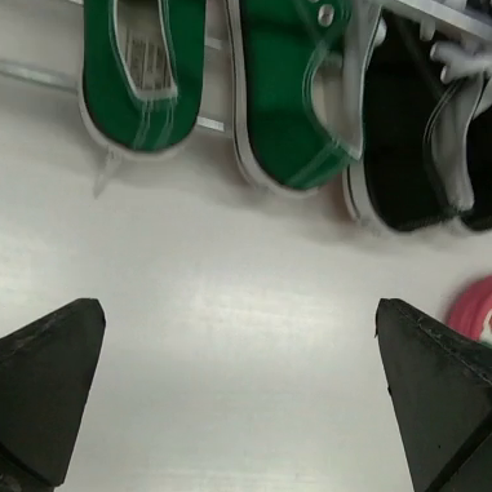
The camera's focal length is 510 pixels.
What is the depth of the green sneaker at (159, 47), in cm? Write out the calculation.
Physical size ~ 6.2 cm
Endpoints: (84, 47), (203, 47)
Size in the image = 203 - 84 = 119 px
Depth = focal length * physical size / size in the image = 510 * 6.2 / 119 = 26.6 cm
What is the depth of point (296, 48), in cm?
30.7
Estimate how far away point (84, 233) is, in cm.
31.2
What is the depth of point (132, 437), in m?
0.31
